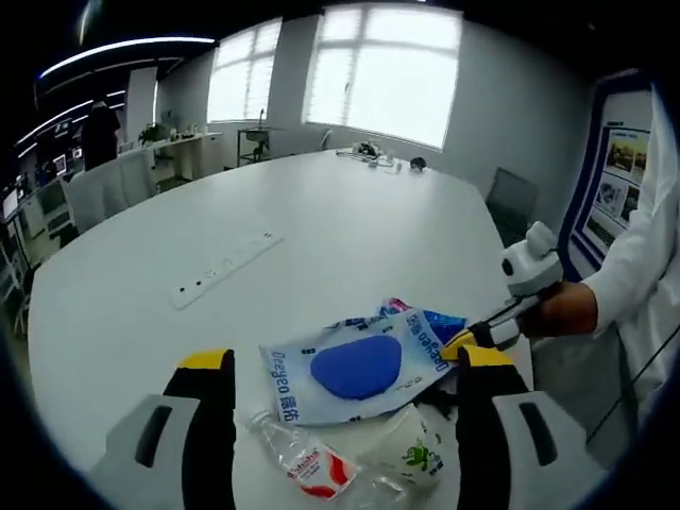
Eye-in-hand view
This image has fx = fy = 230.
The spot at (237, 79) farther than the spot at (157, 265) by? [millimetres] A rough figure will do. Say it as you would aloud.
Two thousand one hundred seventy-six millimetres.

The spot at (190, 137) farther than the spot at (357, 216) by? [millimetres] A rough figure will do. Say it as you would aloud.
One thousand six hundred forty-nine millimetres.

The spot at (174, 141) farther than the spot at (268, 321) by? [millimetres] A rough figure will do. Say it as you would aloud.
One thousand seven hundred forty-four millimetres.

